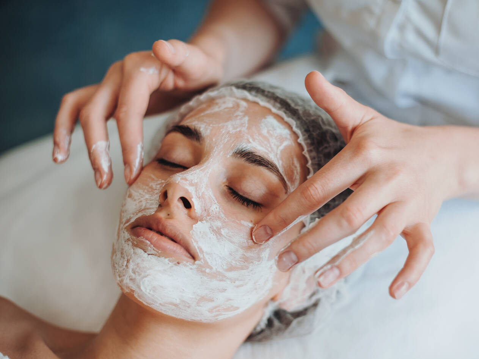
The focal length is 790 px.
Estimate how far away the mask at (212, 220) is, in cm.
57.0
